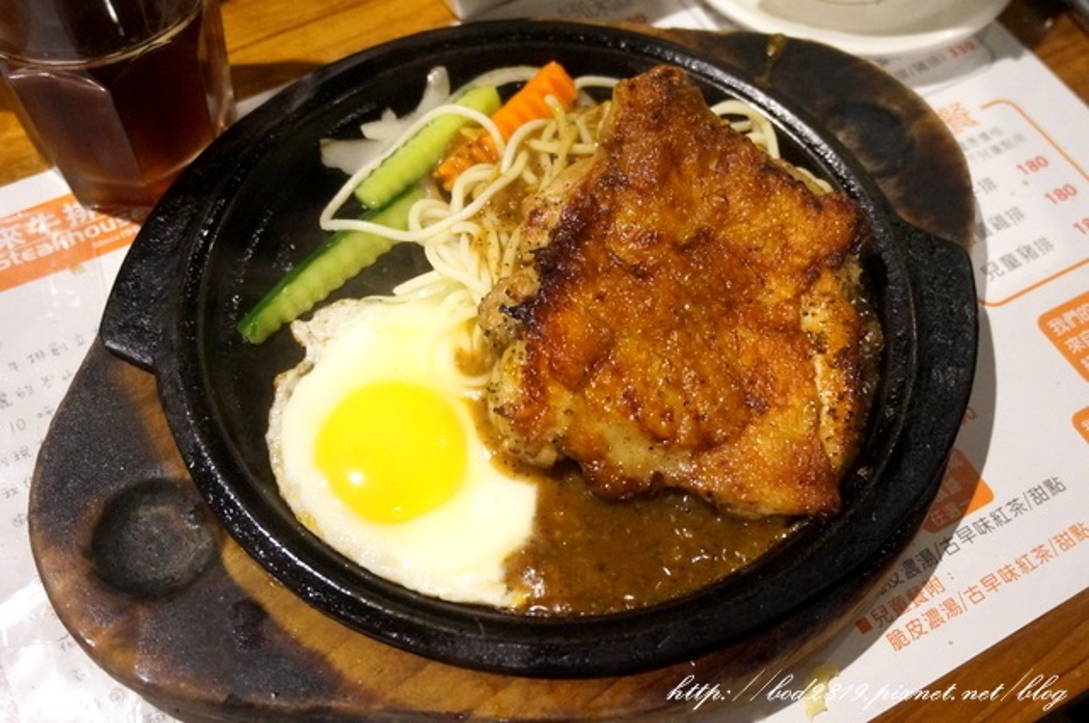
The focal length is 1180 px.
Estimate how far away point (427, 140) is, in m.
0.396
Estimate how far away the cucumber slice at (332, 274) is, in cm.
38.1
